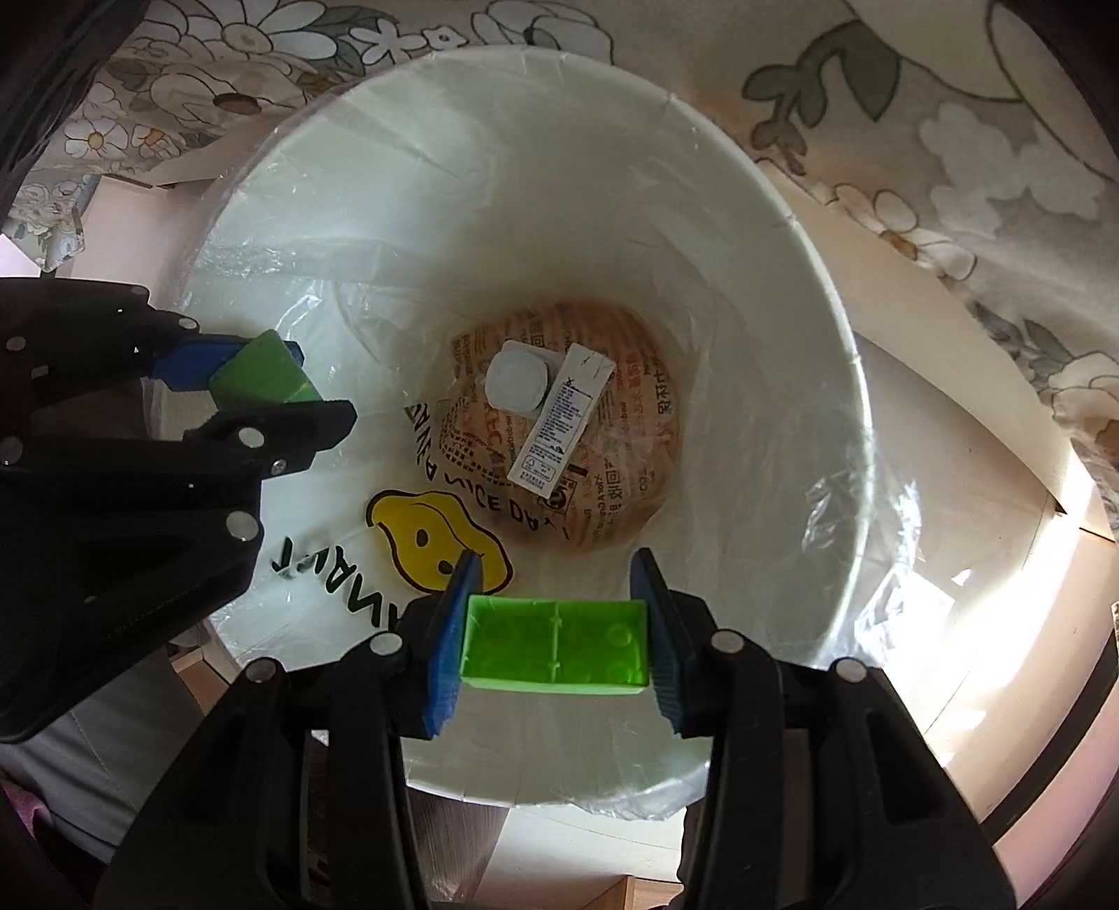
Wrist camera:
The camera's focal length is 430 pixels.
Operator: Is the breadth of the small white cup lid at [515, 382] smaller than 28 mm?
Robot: no
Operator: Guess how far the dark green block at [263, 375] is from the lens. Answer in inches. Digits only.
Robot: 4.0
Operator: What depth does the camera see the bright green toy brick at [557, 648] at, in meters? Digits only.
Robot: 0.091
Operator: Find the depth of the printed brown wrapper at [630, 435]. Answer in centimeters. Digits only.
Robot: 35.9
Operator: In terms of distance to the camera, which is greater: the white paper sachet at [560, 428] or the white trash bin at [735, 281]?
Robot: white paper sachet
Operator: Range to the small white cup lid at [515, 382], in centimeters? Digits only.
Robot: 32.3
